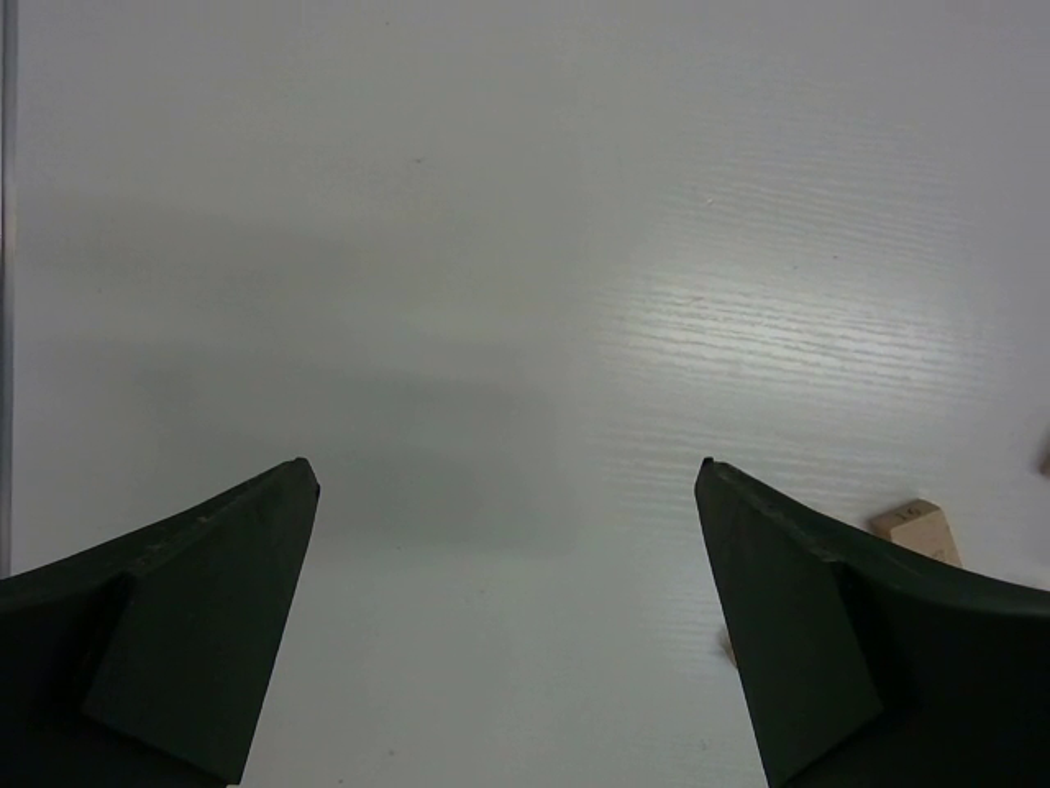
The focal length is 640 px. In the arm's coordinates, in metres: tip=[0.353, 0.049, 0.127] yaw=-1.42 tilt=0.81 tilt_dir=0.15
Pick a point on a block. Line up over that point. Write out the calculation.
Block: pixel (916, 526)
Going straight down, the gripper lands at: (511, 422)
Gap right in the picture: about 0.167 m
Gap up in the picture: about -0.044 m
Picture right, in the arm's axes = (cos(yaw), sin(yaw)) = (cos(-1.42), sin(-1.42)) = (0.150, -0.989)
Picture up, in the arm's axes = (-sin(yaw), cos(yaw)) = (0.989, 0.150)
Move = gap right * picture right + gap up * picture up = 0.167 * (0.150, -0.989) + (-0.044) * (0.989, 0.150) = (-0.018, -0.172) m
New position = tip + move = (0.353, 0.049) + (-0.018, -0.172) = (0.335, -0.123) m
Length of the move = sqrt((-0.018)^2 + (-0.172)^2) = 0.173 m
Lined up before the move (within 0.02 m)? 0.173 >= 0.02, so no
